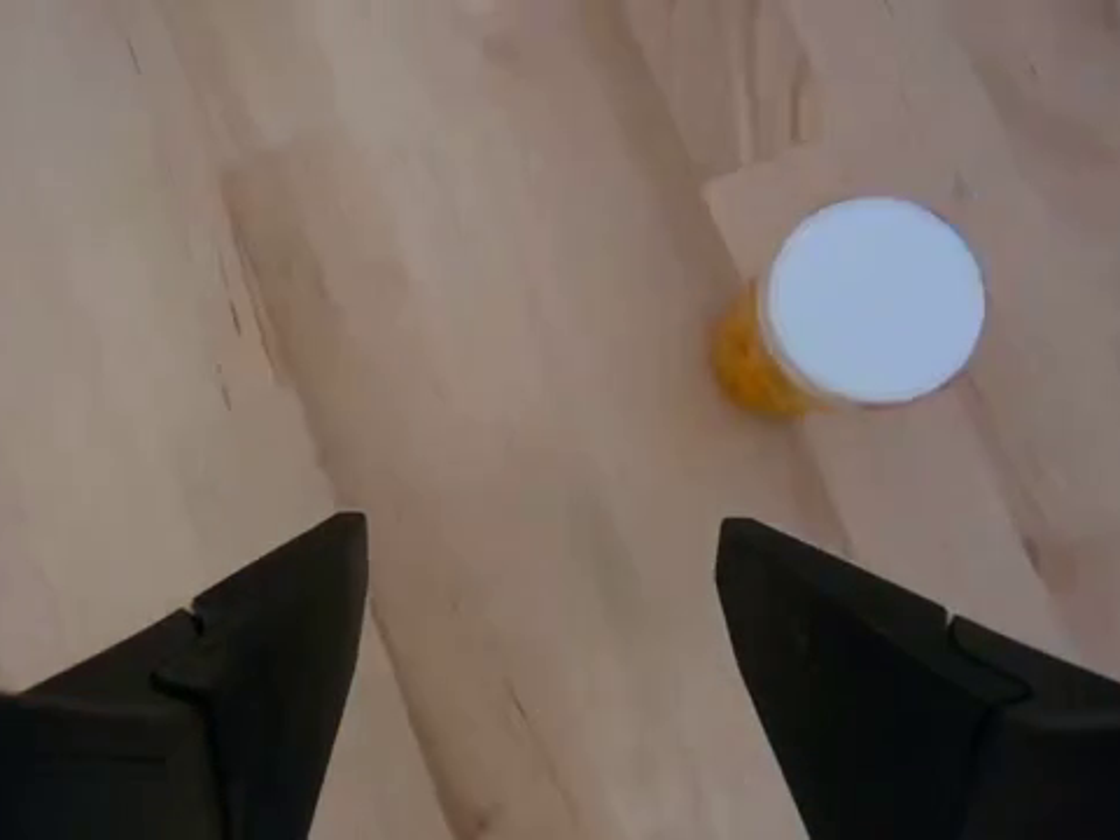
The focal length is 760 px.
[request] Looking at the picture, what's the actual width of the white cap at (873,299)?
(A) 4.8 centimeters
(B) 2.4 centimeters
(C) 9.6 centimeters
(D) 1.2 centimeters
[reply] (A) 4.8 centimeters
[request] please estimate depth for the white cap at (873,299)
(A) 28.1 centimeters
(B) 9.7 centimeters
(C) 5.7 centimeters
(D) 16.5 centimeters
[reply] (D) 16.5 centimeters
